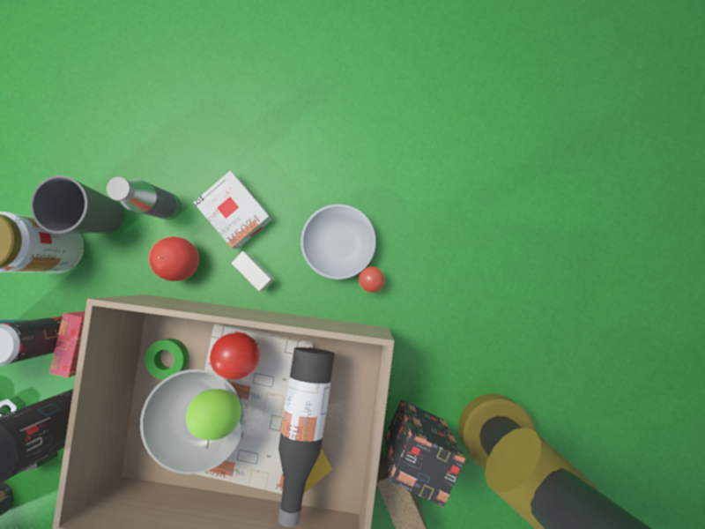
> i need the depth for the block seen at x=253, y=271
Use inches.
21.6 in
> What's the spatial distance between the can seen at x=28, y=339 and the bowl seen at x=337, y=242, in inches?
17.1 in
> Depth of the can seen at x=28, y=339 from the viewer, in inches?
18.4 in
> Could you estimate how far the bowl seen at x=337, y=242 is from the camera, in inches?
22.5 in
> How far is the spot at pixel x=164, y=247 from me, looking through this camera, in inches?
20.5 in
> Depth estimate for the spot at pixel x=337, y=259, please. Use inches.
22.4 in
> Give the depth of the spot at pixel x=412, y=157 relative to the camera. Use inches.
22.6 in
